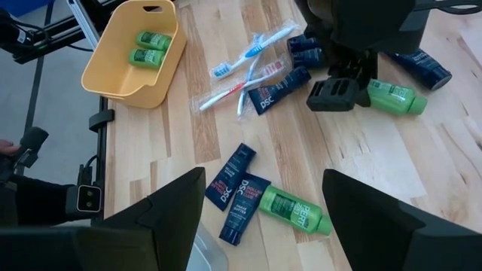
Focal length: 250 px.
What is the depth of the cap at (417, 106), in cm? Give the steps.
Physical span ~ 2.5 cm
Edges: (413, 114), (423, 97)
Apparent span = sqrt((423 - 413)**2 + (114 - 97)**2) = 20 px
Depth = focal length * physical span / apparent span = 250 * 2.5 / 20 = 31.2 cm
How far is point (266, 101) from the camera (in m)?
0.40
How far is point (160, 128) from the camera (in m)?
0.46
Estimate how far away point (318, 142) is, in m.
0.37
